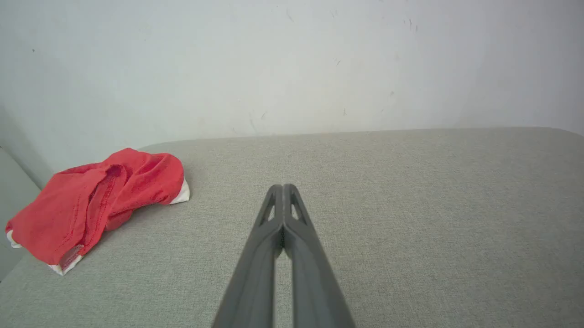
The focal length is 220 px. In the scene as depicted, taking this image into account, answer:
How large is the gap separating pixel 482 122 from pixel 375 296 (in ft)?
2.334

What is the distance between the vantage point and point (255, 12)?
0.499 metres

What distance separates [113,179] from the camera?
0.308 metres

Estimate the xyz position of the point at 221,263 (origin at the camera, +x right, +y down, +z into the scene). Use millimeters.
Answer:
(-75, 114, 245)

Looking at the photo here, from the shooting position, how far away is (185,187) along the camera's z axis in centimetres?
33.3

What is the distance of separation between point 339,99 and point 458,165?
0.339 metres

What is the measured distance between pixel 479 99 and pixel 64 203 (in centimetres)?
91.9

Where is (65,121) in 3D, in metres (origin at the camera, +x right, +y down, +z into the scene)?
(-0.656, -0.106, 0.637)

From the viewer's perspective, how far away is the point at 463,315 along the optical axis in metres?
0.197

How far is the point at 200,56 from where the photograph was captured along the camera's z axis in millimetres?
549

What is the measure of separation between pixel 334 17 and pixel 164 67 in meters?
0.427

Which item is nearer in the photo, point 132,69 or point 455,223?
point 455,223

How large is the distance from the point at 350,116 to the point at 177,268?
552mm

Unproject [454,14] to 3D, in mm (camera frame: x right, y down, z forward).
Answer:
(380, -331, 501)

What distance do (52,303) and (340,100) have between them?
63.7cm

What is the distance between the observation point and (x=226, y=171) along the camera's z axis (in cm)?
37.9

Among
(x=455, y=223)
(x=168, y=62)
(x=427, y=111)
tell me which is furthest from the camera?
(x=427, y=111)

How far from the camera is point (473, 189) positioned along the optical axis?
31.1 cm

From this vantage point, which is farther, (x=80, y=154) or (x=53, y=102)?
(x=80, y=154)

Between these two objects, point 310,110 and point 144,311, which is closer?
point 144,311

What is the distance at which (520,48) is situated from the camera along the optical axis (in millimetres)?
541

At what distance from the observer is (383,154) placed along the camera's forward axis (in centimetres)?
39.8

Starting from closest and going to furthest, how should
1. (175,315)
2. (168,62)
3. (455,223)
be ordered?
(175,315)
(455,223)
(168,62)
